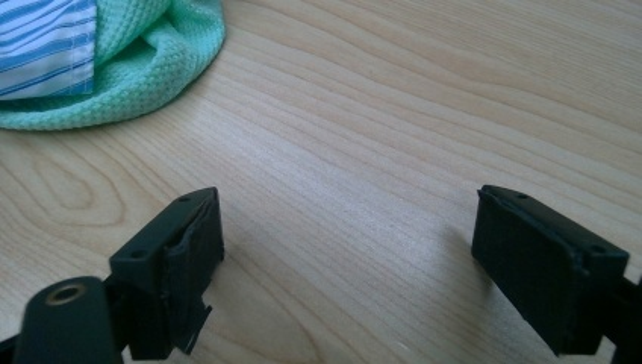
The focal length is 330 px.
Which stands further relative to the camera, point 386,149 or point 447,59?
point 447,59

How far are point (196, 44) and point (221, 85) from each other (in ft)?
0.076

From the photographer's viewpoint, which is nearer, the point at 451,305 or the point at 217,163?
the point at 451,305

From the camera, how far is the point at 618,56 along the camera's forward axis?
14.5cm

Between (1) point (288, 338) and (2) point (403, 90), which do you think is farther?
(2) point (403, 90)

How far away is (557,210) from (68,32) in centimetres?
18.5

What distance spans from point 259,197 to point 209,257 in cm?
3.6

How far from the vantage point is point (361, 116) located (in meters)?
0.130

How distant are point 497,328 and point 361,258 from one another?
0.043 m

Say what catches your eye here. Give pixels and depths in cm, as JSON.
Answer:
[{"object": "cloth", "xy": [114, 61], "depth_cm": 13.1}]

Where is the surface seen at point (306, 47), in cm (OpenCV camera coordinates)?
(-0.6, -6.0, 14.8)

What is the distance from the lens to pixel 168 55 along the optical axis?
0.124 metres

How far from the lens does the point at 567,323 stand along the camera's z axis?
0.060 m

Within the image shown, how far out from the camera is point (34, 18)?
0.119m

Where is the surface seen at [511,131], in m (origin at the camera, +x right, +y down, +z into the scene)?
(0.074, -0.019, 0.127)

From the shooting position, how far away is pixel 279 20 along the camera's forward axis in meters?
0.158

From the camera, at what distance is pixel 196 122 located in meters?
0.128

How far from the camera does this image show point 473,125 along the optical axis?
12.8 centimetres
